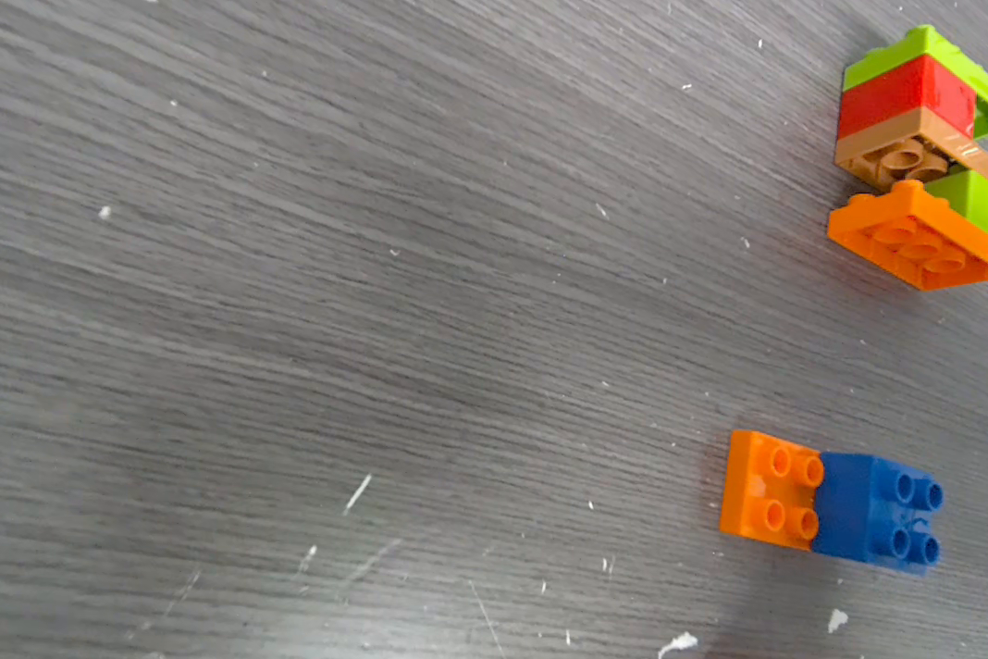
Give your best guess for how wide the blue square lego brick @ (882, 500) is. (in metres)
0.036 metres

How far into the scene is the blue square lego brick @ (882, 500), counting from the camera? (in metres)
0.195 metres

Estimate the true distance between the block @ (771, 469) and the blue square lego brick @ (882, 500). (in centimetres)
3.6 centimetres

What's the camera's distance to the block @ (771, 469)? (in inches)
7.7 inches

